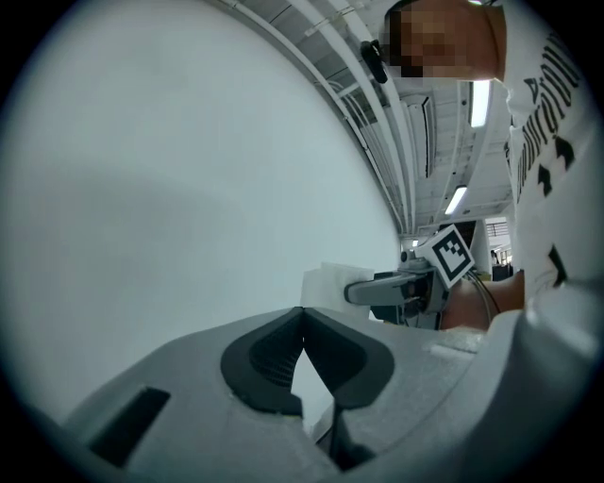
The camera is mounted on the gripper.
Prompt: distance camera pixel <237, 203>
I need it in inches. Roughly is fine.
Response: About 13in from the camera.

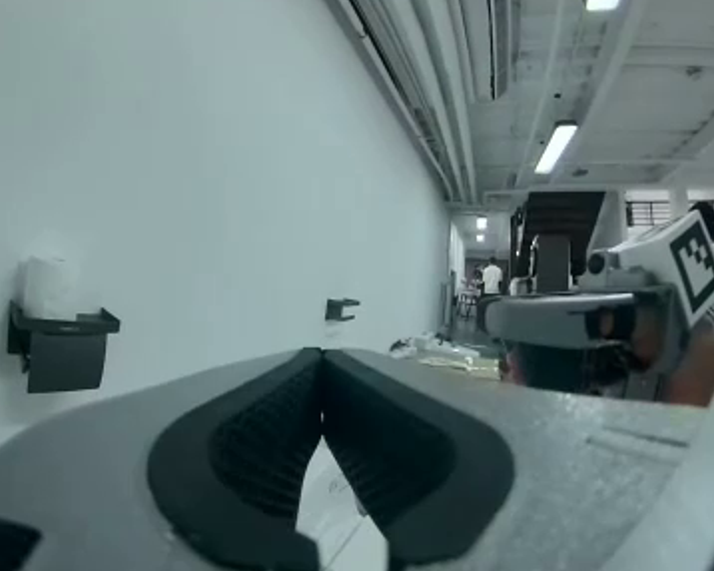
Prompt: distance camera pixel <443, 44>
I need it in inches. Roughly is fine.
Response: About 53in from the camera.

